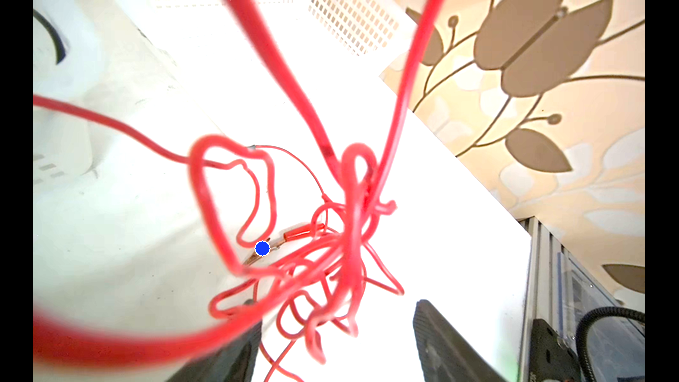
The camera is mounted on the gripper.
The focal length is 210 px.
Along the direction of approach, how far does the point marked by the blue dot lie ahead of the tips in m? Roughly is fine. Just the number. 0.09
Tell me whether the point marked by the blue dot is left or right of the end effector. left
